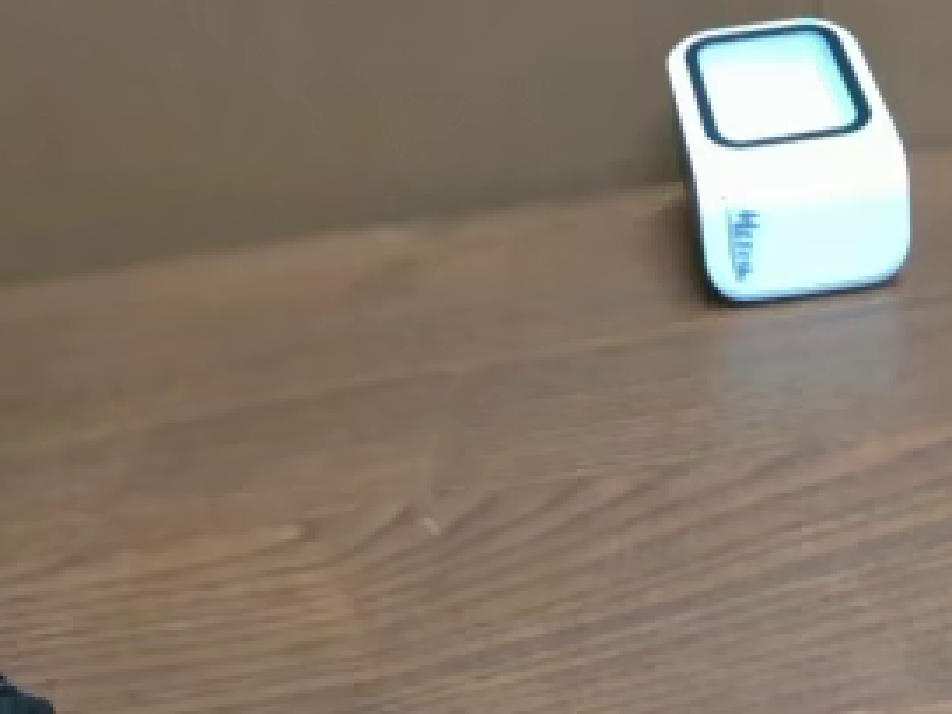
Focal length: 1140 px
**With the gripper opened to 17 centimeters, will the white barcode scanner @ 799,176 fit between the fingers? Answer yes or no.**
Yes

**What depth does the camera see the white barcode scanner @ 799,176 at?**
Around 47.0 centimeters

